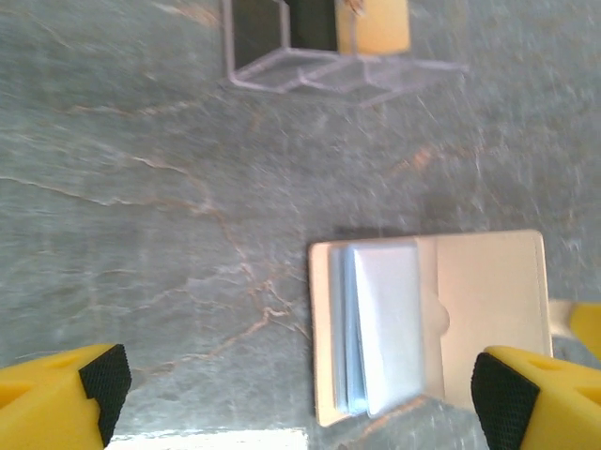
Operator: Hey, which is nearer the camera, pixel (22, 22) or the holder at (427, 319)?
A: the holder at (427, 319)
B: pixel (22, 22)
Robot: B
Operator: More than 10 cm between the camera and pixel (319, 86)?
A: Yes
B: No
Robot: A
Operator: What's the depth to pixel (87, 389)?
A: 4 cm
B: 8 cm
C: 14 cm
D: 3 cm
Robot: B
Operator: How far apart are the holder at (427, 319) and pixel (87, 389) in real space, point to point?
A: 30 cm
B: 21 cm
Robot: B
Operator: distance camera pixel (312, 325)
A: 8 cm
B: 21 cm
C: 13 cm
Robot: B
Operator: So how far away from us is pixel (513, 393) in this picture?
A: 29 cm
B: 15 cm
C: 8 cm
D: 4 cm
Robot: C
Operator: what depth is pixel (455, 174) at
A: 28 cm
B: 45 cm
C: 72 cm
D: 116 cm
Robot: A
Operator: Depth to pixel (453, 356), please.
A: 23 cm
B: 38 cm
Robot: A
